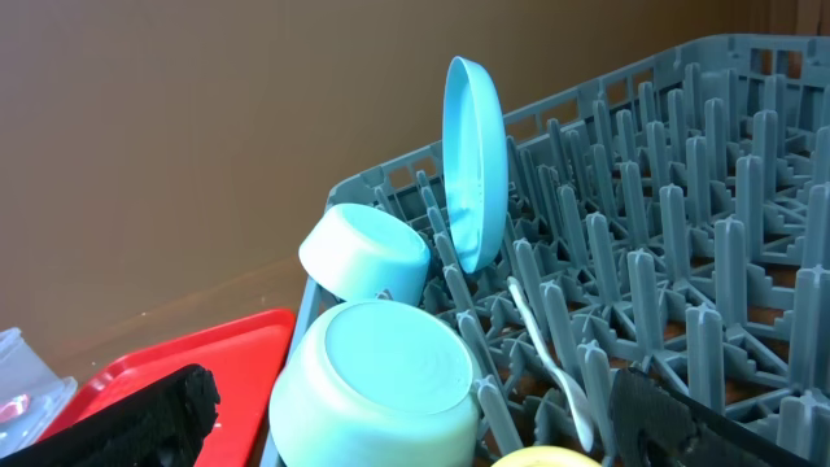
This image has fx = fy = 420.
> How far ahead along the tool axis is the close pale green bowl seen at (x=370, y=382) from the TCP? Use a full sentence.
Depth-wise, along the approach, the close pale green bowl seen at (x=370, y=382) lies in front of the fingers by 8.0 centimetres.
> How far to the side of the end effector does the close pale green bowl seen at (x=370, y=382) lie? Use a full sentence.
The TCP must translate sideways to align with the close pale green bowl seen at (x=370, y=382), by 2.0 centimetres to the left.
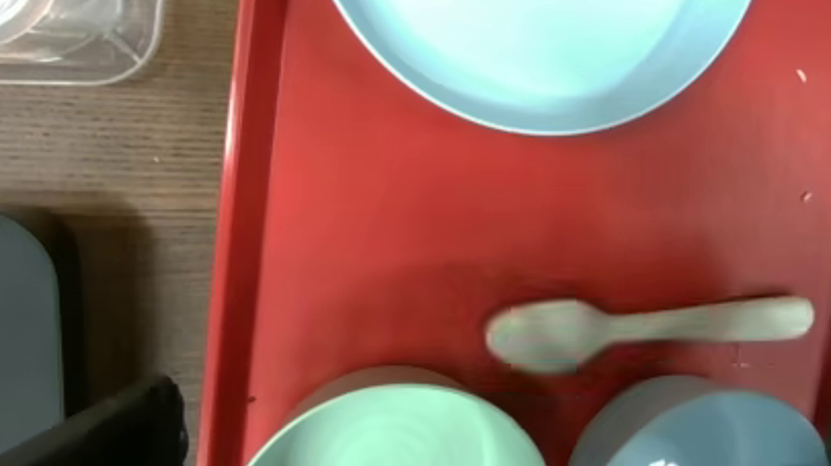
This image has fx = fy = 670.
> How far ahead along the tool axis is the white spoon from the TCP? Use a full sentence.
Depth-wise, along the approach, the white spoon lies in front of the fingers by 16.5 centimetres.
> How far to the side of the end effector does the white spoon lie? Use a full sentence.
The TCP must translate sideways to align with the white spoon, by 6.0 centimetres to the right.
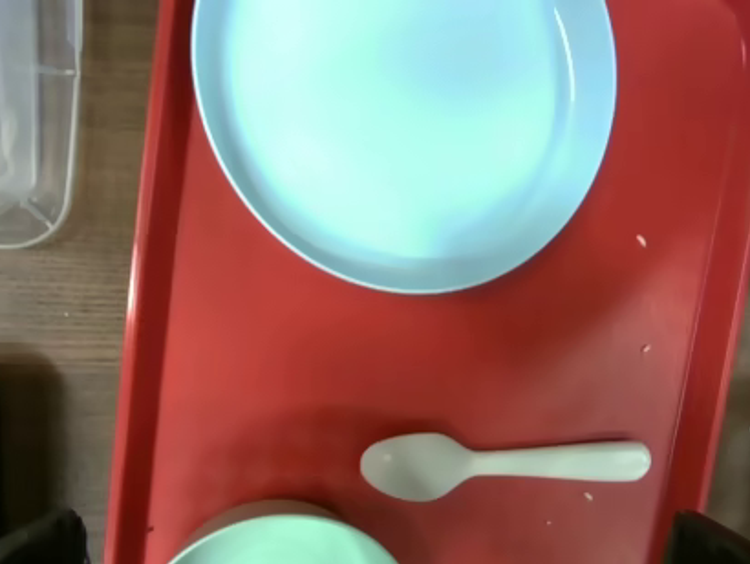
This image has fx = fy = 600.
> How far ahead along the tool axis is the plate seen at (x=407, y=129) from the TCP? Use a full sentence.
Depth-wise, along the approach, the plate lies in front of the fingers by 20.6 centimetres.
> How far to the side of the end effector does the plate lie? Use a full sentence.
The TCP must translate sideways to align with the plate, by 1.3 centimetres to the right.
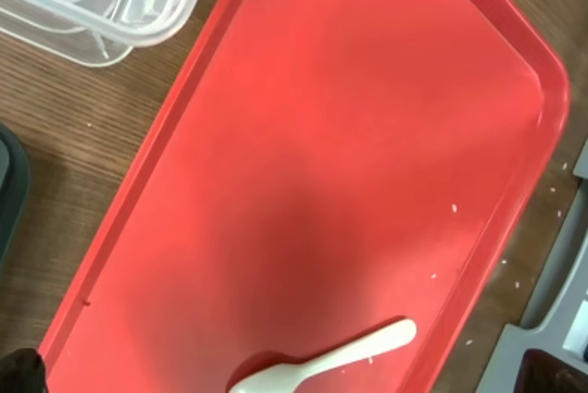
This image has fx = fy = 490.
> How far ahead along the tool axis is the red tray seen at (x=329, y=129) from the TCP? Use a full sentence.
Depth-wise, along the approach, the red tray lies in front of the fingers by 23.4 centimetres.
> How far to the side of the end effector does the red tray lie? Use a full sentence.
The TCP must translate sideways to align with the red tray, by 2.9 centimetres to the right.
